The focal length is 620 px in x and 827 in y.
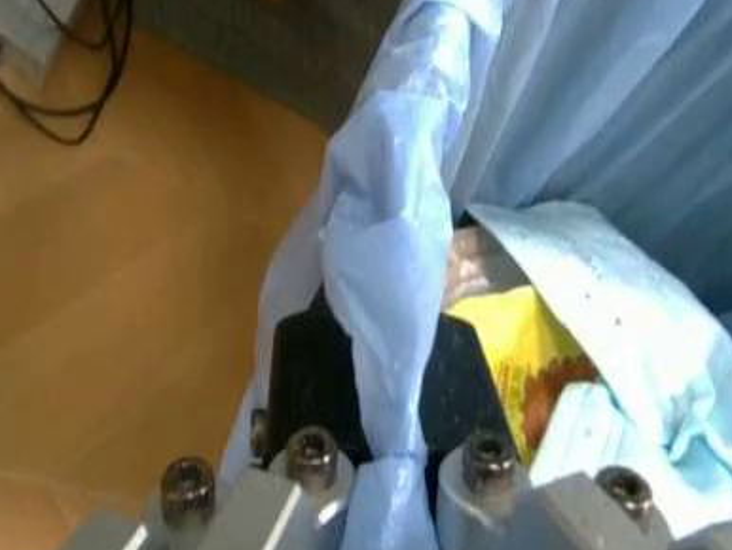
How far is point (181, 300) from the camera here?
910 mm

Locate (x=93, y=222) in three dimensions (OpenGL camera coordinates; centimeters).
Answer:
(-39.7, 5.7, -86.6)

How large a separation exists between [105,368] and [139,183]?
23.5cm

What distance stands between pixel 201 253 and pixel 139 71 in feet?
0.83

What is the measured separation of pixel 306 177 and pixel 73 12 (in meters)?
0.43

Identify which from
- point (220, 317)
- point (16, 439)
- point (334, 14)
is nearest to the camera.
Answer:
point (16, 439)

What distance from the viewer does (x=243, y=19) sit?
3.453 feet

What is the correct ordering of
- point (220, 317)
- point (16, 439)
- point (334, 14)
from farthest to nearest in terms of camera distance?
point (334, 14) → point (220, 317) → point (16, 439)

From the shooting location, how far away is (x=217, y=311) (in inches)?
36.97

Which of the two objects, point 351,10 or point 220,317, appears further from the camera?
point 351,10

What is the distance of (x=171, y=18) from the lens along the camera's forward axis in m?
1.02

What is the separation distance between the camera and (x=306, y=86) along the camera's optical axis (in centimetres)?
113.6

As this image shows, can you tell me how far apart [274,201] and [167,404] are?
34.2cm

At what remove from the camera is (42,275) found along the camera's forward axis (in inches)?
31.48

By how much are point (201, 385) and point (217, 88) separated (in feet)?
1.35

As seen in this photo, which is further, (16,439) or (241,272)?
(241,272)

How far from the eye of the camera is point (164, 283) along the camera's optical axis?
2.955ft

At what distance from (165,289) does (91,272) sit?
108mm

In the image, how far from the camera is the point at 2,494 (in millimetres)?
695

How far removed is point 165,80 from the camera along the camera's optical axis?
1.01 metres

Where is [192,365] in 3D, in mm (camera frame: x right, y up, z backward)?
(-257, -100, -889)

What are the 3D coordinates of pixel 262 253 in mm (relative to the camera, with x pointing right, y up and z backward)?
(-172, 27, -1005)
